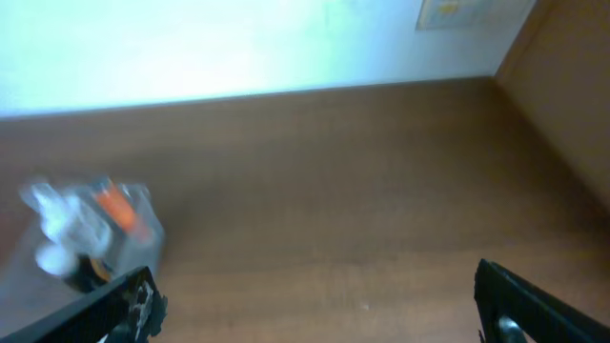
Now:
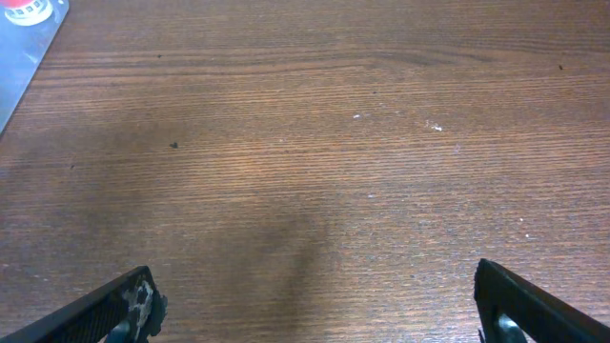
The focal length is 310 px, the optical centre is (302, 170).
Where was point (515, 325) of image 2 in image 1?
on the gripper
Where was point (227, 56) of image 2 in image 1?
[252, 262]
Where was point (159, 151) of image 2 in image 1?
[220, 328]
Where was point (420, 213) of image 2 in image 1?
out of view
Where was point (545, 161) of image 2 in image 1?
[419, 324]
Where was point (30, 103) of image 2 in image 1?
hidden
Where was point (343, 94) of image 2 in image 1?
[316, 286]
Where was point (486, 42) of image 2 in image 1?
[393, 245]
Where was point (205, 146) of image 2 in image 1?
[244, 324]
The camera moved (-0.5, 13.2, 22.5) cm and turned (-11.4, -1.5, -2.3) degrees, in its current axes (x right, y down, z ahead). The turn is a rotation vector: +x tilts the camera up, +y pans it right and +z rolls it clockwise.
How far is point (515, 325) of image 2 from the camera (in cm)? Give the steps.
Match in image 1: it moves with the camera, so can't triangulate
Depth by eye ≈ 7.1 cm
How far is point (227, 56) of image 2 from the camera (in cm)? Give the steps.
Match in image 1: (252, 262)
Lens distortion: small
With the camera's turn undone = (252, 262) rotated by (11.4, 1.5, 2.3) degrees = (260, 196)
Disparity in y = 196 − 56 = 140 px
Pixels from centre = 196 − 170 = 26 px
Depth = (focal length × move down − pixels from centre × move ahead) / disparity = (310 × 13.2 − 26 × 22.5) / 140 = (4092 − 585) / 140 = 3507 / 140 = 25.1 cm
